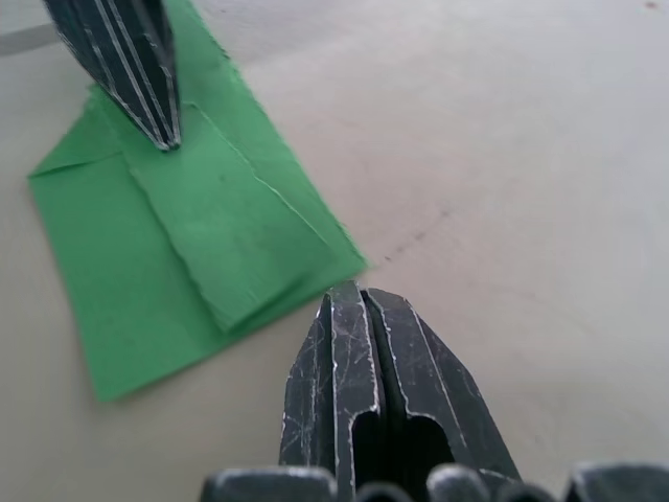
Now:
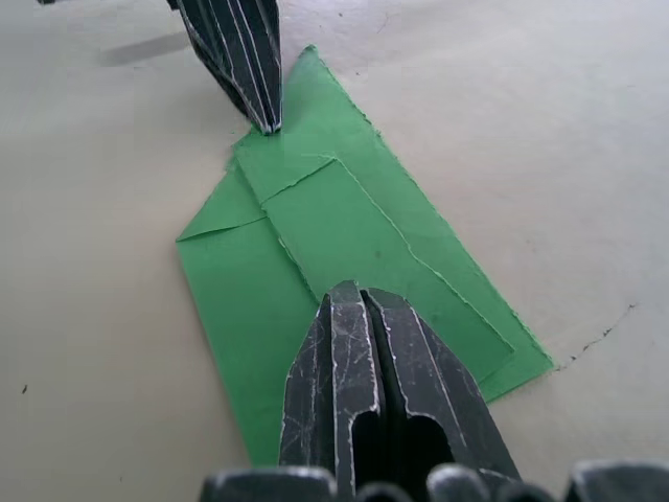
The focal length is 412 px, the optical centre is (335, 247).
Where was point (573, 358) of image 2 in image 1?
[387, 258]
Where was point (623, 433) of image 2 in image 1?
[419, 316]
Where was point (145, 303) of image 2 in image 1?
out of view
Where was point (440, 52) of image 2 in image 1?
out of view
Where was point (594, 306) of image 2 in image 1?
[412, 215]
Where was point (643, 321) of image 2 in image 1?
[452, 225]
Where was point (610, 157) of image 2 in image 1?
[449, 84]
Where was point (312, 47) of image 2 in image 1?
out of view
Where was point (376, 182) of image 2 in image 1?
[228, 114]
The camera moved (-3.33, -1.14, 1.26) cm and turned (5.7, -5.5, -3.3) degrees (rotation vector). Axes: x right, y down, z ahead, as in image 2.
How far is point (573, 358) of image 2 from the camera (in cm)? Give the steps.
Match in image 1: (387, 258)
Lens distortion: small
With the camera's turn undone = (387, 258) rotated by (-5.7, 5.5, 3.3) degrees = (426, 304)
Shift in x = 426 − 573 = -147 px
Pixels from centre = 426 − 335 = 91 px
Depth = (focal length × move right − pixels from centre × move ahead) / shift = (412 × (-3.33) − 91 × 1.26) / (-147) = (-1371.96 − 114.66) / (-147) = -1486.62 / (-147) = 10.1 cm
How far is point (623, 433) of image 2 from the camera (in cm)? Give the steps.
Match in image 1: (419, 316)
Lens distortion: small
With the camera's turn undone = (419, 316) rotated by (-5.7, 5.5, 3.3) degrees = (458, 367)
Shift in x = 458 − 623 = -165 px
Pixels from centre = 458 − 335 = 123 px
Depth = (focal length × move right − pixels from centre × move ahead) / shift = (412 × (-3.33) − 123 × 1.26) / (-165) = (-1371.96 − 154.98) / (-165) = -1526.94 / (-165) = 9.3 cm
